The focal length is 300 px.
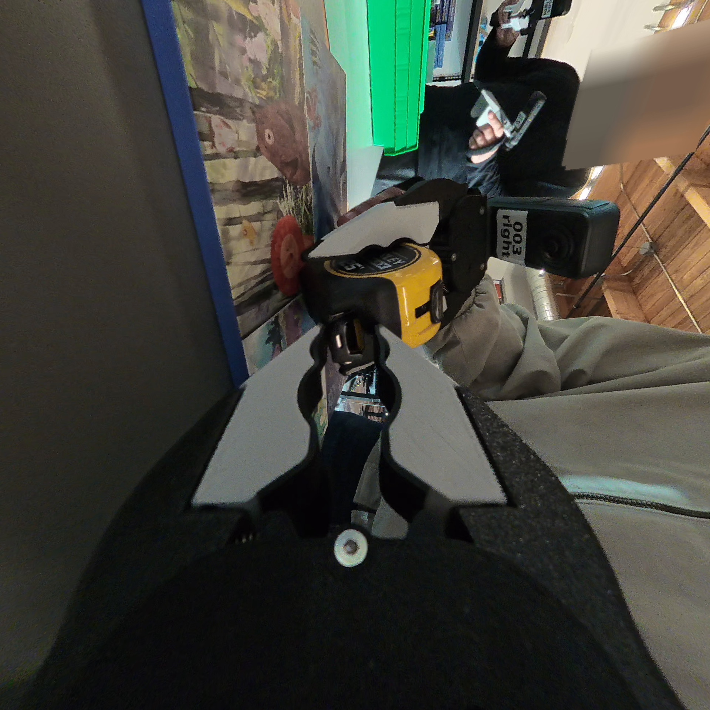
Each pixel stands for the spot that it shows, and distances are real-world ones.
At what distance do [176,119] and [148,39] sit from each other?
0.02 metres

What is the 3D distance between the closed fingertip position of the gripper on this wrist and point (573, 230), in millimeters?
147

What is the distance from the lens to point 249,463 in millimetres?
70

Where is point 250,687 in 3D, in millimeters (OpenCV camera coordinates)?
(-13, 42, 38)

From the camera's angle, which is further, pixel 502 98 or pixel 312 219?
pixel 502 98

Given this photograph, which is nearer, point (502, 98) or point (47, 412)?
point (47, 412)

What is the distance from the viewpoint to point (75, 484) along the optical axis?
0.281 feet

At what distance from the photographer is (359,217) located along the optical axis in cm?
17.5

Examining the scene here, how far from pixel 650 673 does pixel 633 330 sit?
16.75 inches

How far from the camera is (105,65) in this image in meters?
0.08

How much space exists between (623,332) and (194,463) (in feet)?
1.50

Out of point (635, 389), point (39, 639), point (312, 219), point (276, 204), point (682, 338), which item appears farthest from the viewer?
point (682, 338)

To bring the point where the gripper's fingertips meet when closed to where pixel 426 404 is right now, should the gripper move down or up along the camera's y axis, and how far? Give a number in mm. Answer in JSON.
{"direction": "down", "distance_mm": 29}

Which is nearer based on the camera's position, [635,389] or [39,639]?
[39,639]

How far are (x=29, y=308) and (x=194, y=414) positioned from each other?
2.85 inches

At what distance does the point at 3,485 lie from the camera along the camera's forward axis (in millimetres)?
70

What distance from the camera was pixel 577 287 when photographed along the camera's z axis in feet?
14.83

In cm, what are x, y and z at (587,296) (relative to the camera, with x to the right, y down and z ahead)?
(331.5, -83.6, 424.8)

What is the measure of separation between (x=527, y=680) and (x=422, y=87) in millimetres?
810

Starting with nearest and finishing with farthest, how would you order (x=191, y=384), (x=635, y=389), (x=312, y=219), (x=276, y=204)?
(x=191, y=384)
(x=276, y=204)
(x=312, y=219)
(x=635, y=389)

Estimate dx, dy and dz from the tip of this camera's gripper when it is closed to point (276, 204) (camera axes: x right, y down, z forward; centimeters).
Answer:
(-4.4, -7.0, 1.5)

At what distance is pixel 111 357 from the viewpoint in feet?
0.30

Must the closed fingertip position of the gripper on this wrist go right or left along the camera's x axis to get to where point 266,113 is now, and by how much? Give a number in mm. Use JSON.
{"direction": "left", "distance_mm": 44}

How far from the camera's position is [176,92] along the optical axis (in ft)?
0.33

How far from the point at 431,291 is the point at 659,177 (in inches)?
202.86

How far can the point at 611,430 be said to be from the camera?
0.960ft

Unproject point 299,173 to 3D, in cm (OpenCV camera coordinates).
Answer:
(-3.6, -11.7, 19.2)
